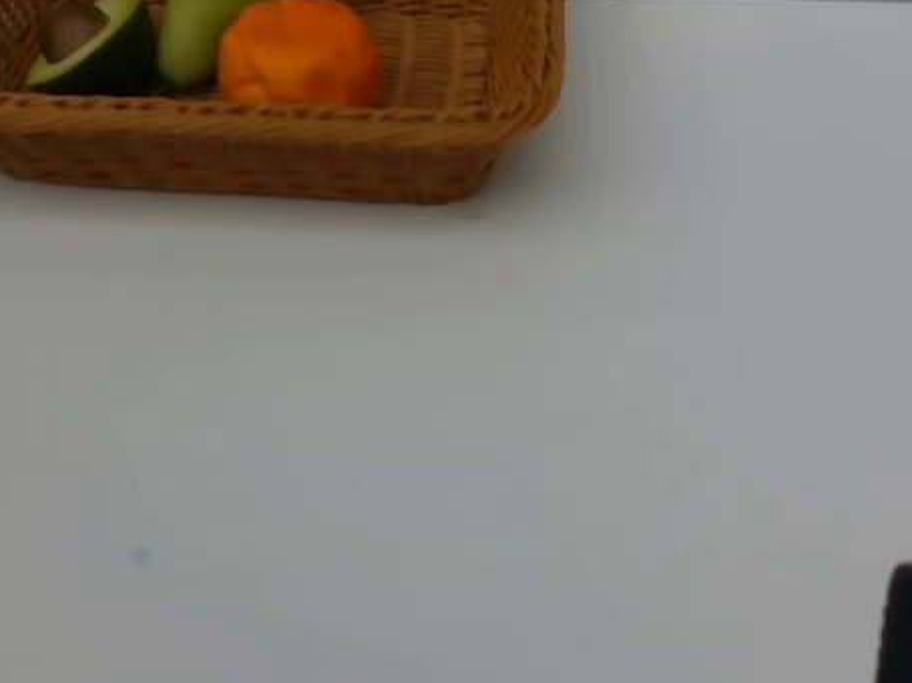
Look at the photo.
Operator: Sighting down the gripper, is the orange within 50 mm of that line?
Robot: Yes.
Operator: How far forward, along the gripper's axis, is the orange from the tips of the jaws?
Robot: Approximately 439 mm.
